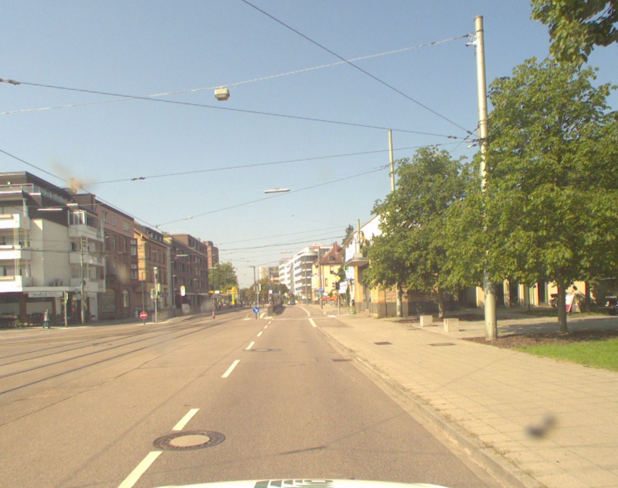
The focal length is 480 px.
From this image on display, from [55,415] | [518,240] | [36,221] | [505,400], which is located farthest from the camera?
[36,221]

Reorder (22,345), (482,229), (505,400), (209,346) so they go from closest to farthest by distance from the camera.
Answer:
1. (505,400)
2. (482,229)
3. (209,346)
4. (22,345)

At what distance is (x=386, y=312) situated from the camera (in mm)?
32532

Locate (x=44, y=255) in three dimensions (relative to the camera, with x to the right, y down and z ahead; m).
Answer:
(-24.91, 1.15, 44.26)

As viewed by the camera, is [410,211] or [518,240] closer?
[518,240]

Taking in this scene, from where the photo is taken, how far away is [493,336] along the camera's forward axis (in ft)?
50.7

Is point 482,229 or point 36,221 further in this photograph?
point 36,221

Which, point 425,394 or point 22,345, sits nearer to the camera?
point 425,394

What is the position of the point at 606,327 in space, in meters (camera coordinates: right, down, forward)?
(10.84, 3.06, 17.88)

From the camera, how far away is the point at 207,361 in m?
12.7

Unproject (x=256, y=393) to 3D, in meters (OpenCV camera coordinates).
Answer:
(-0.90, 2.54, 7.96)

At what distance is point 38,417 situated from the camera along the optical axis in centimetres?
663

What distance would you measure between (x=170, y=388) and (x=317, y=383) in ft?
9.02

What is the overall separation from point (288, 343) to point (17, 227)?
35809 mm

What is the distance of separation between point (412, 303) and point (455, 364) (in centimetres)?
2329

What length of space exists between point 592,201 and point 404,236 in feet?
45.9

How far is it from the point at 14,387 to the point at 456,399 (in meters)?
8.92

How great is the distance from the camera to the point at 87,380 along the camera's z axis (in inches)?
406

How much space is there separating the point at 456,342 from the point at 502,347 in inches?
70.5

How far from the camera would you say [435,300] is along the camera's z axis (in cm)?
3288

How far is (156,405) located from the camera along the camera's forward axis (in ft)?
23.2

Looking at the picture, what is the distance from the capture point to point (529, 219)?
13.2 metres

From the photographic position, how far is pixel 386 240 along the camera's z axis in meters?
26.8
